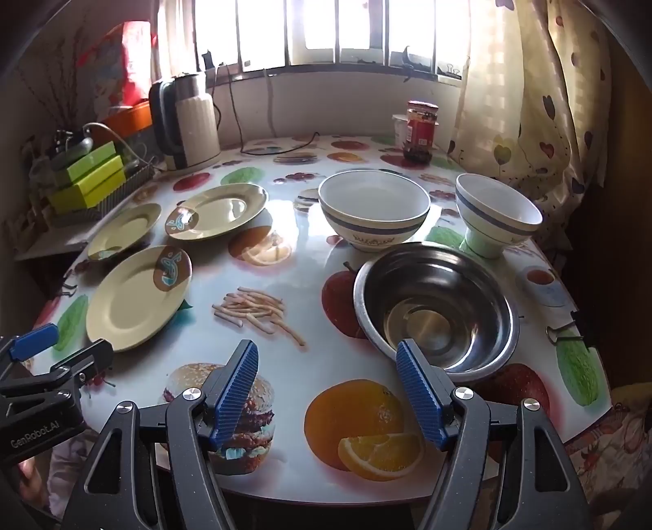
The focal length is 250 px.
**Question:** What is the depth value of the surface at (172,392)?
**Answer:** roughly 5.9 inches

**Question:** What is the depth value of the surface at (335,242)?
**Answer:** roughly 10.8 inches

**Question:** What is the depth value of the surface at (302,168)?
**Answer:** roughly 17.2 inches

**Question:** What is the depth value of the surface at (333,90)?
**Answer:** roughly 22.1 inches

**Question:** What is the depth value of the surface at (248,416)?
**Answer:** roughly 5.7 inches

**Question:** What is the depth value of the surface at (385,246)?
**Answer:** roughly 8.8 inches

